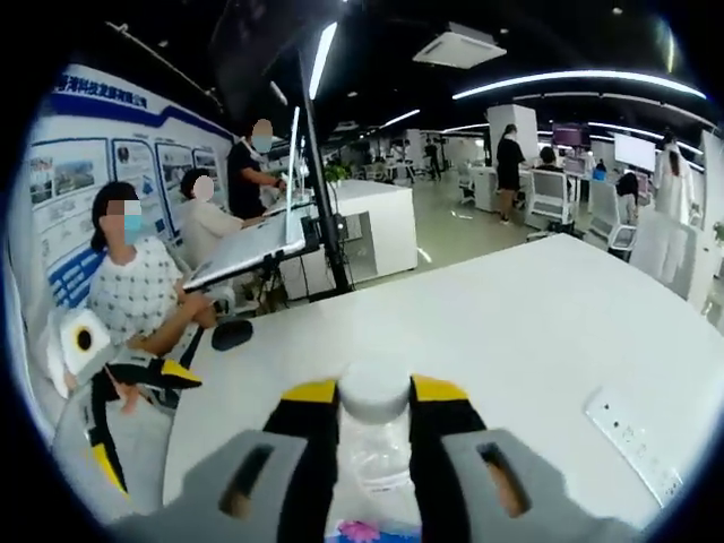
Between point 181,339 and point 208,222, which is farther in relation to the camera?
point 208,222

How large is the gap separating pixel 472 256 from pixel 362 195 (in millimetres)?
1304

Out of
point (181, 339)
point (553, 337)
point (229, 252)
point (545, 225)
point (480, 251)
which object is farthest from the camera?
point (545, 225)

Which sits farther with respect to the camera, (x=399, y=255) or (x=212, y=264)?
(x=399, y=255)

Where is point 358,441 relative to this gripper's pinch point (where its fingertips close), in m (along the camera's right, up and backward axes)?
(-0.028, -0.140, -0.098)

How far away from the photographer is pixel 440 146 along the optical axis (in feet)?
16.36

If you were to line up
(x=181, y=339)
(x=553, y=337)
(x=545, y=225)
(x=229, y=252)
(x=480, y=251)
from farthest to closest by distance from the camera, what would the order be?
(x=545, y=225) → (x=480, y=251) → (x=181, y=339) → (x=229, y=252) → (x=553, y=337)

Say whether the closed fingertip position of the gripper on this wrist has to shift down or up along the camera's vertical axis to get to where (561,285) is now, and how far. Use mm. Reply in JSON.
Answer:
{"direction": "up", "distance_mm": 29}

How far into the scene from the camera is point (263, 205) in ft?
6.75

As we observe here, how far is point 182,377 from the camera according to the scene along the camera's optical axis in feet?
0.52

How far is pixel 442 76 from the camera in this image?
122.46 inches

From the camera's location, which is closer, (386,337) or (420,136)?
(386,337)

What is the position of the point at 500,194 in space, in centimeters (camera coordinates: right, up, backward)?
(192.4, 120.3, -303.6)

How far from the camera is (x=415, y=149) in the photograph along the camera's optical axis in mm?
4980

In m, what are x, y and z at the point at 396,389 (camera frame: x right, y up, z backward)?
(0.010, -0.049, -0.091)

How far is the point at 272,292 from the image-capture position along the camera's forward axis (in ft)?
6.85

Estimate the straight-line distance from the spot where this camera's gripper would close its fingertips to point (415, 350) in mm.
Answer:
238

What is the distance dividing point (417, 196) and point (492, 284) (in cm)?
517.6

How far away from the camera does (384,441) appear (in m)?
0.22

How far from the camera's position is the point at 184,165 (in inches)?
83.87

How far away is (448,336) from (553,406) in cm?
20.8

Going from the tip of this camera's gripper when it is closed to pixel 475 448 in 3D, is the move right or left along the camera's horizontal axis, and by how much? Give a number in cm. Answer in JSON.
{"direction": "right", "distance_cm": 1.7}

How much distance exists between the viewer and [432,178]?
5.25 m

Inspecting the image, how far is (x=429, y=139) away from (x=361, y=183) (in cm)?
341.4

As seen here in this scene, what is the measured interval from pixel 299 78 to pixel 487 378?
0.68 meters

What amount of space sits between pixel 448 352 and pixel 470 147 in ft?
18.79

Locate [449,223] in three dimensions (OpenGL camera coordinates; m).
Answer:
(1.162, 0.762, -3.366)
